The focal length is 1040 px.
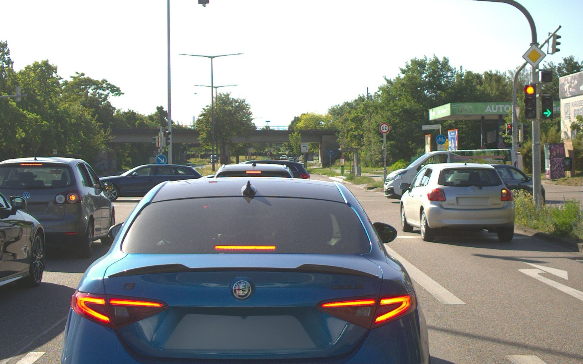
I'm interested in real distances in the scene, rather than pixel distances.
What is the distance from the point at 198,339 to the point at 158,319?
0.20 meters

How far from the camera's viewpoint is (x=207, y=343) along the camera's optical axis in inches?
181

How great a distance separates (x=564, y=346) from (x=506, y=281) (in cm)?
480

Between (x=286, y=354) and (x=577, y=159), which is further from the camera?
(x=577, y=159)

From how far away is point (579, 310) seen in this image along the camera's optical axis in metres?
11.1

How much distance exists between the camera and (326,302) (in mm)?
4571

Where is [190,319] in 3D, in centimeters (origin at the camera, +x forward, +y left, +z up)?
(460, 44, -62)

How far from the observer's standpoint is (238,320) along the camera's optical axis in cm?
460

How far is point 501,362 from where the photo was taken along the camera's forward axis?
8.14 metres

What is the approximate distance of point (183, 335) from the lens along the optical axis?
4357mm

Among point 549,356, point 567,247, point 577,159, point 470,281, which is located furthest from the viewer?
point 577,159

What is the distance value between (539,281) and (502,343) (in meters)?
5.20

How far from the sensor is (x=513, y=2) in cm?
2465

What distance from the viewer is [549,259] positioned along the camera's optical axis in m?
16.8

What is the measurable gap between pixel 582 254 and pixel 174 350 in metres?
14.4

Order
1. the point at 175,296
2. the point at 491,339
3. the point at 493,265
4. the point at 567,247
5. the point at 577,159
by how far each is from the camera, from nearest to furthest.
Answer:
the point at 175,296, the point at 491,339, the point at 493,265, the point at 567,247, the point at 577,159

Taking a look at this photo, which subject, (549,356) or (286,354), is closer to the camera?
(286,354)

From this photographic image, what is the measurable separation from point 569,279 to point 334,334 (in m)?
10.0

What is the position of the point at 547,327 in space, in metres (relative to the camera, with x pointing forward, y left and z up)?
(9.83, -2.44, -1.40)

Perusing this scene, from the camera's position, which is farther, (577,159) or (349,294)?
(577,159)

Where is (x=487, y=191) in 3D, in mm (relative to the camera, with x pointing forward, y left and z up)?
(19412, -3699, -238)

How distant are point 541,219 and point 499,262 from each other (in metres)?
6.76

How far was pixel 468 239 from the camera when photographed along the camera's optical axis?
20.8 m
